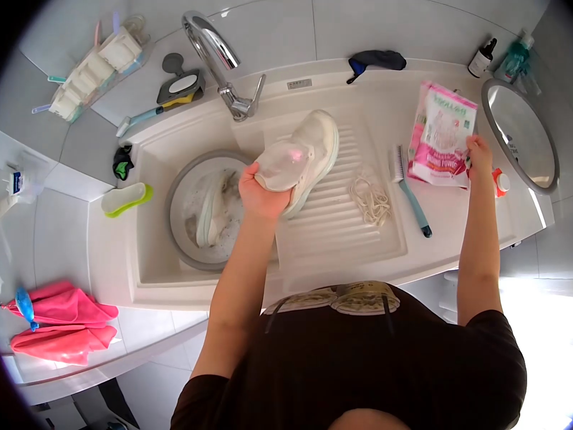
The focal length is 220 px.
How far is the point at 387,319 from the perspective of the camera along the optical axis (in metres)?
0.207

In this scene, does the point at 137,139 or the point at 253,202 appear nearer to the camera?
the point at 253,202

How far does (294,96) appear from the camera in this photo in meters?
0.561

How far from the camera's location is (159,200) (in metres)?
0.635

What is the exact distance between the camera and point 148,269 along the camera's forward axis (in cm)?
56.6

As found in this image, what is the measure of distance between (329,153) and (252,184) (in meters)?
0.157

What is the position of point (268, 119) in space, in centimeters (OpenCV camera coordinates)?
(-5.5, -27.2, 58.7)

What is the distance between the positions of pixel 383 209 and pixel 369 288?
28.2cm

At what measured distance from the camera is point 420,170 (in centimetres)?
39.3

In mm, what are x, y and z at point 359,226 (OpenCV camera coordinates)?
(168, 27, 488)

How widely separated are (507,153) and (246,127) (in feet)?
2.317

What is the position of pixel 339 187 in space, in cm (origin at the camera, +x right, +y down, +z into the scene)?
(12.8, -6.6, 51.8)

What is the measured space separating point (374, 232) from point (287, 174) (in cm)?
24.7

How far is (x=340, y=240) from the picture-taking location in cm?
50.0

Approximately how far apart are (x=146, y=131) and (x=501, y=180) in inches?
40.94

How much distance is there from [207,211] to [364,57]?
0.669 meters

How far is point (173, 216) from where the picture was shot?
0.722m

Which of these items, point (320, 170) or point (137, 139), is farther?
point (137, 139)

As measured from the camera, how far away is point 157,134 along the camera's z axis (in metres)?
0.607

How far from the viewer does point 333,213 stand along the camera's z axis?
1.658 ft
